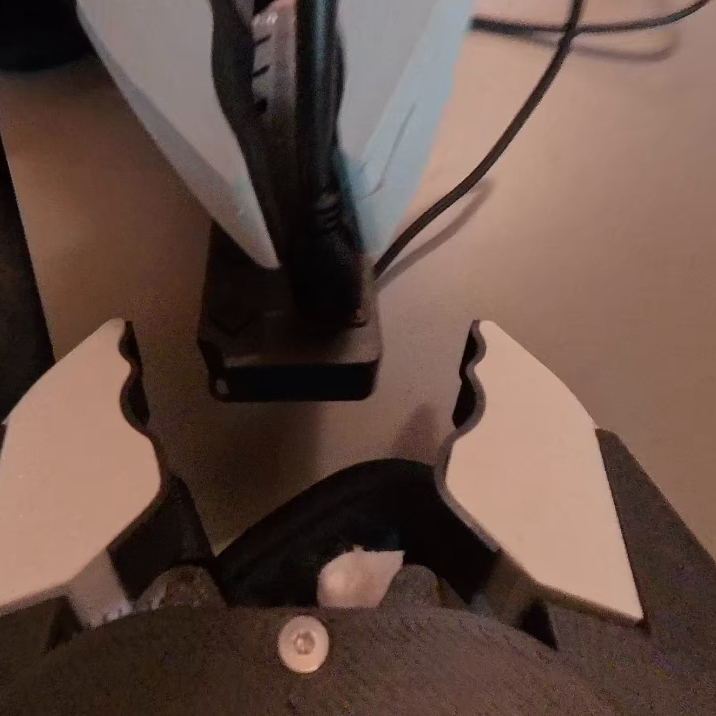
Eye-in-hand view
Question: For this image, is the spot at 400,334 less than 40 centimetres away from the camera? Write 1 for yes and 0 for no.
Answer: 1

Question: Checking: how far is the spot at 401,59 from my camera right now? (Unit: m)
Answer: It's roughly 0.064 metres from the lens.

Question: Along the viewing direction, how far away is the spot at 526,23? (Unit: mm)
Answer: Its depth is about 205 millimetres.

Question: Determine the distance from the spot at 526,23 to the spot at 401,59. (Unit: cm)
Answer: I get 19.1 centimetres.

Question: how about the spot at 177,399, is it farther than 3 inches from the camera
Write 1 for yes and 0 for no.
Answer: 1

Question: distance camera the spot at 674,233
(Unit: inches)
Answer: The camera is 7.5 inches from the spot at 674,233.

